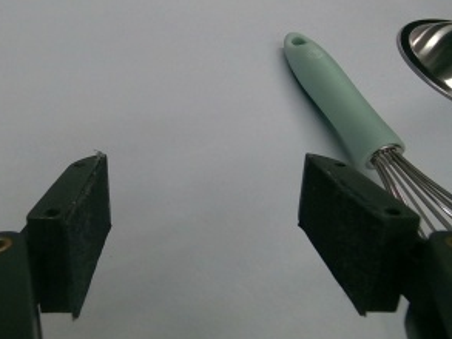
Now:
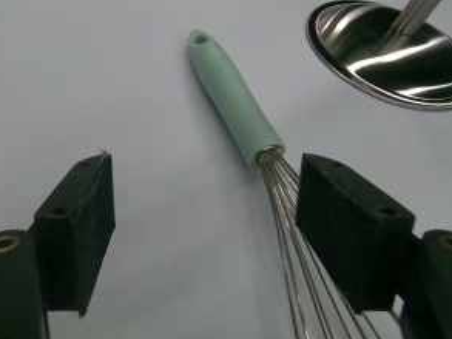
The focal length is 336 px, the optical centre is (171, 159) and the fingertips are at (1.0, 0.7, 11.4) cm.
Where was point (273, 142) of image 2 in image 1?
[392, 141]
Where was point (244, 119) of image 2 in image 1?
[356, 118]
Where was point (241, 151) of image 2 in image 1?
[350, 151]
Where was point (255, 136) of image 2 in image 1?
[369, 135]
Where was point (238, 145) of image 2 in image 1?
[346, 145]
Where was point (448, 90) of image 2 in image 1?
out of view
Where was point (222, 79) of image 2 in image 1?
[328, 79]
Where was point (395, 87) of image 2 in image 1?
out of view
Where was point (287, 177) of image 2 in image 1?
[407, 178]
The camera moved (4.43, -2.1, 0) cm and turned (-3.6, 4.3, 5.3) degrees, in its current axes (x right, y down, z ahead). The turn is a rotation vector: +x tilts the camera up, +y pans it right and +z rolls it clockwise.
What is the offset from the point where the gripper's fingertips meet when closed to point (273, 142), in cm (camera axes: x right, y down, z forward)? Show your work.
In image 1: (392, 141)
Lens distortion: small
Corrected for the turn = (392, 141) rotated by (3.6, -4.3, -5.3) degrees = (356, 103)
Disparity in x = 356 − 273 = 83 px
Pixels from centre = 356 − 171 = 185 px
Depth = (focal length × move right − pixels from centre × move ahead) / disparity = (336 × 4.43 − 185 × 0) / 83 = (1488.48 − 0) / 83 = 1488.48 / 83 = 17.9 cm
Right of the camera = (x − centre x) × depth / focal length = (273 − 171) × 17.9 / 336 = 5.4 cm
Down from the camera = (y − centre y) × depth / focal length = (142 − 159) × 17.9 / 336 = -0.9 cm
Offset = (right, down, depth) − fingertips = (5.4, -0.9, 17.9) − (1.0, 0.7, 11.4) = (4.4, -1.6, 6.5) cm
Between the fingers? no
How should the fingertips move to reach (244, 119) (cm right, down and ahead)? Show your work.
In image 1: (356, 118)
Lens distortion: small
Corrected for the turn = (356, 118) rotated by (3.6, -4.3, -5.3) degrees = (321, 83)
Disparity in x = 321 − 244 = 77 px
Pixels from centre = 321 − 171 = 150 px
Depth = (focal length × move right − pixels from centre × move ahead) / disparity = (336 × 4.43 − 150 × 0) / 77 = (1488.48 − 0) / 77 = 1488.48 / 77 = 19.3 cm
Right of the camera = (x − centre x) × depth / focal length = (244 − 171) × 19.3 / 336 = 4.2 cm
Down from the camera = (y − centre y) × depth / focal length = (119 − 159) × 19.3 / 336 = -2.3 cm
Offset = (right, down, depth) − fingertips = (4.2, -2.3, 19.3) − (1.0, 0.7, 11.4) = (3.2, -3.0, 7.9) cm
Between the fingers? no
